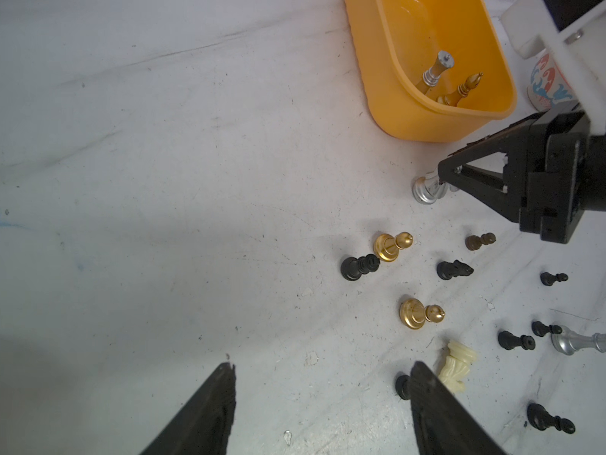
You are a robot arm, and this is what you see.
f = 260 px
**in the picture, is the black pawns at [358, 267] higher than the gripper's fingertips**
yes

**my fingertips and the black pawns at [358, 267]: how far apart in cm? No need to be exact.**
11

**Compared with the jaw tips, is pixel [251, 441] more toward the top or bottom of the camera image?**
bottom

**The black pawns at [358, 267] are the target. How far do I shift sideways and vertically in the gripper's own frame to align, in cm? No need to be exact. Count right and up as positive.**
[3, -3]

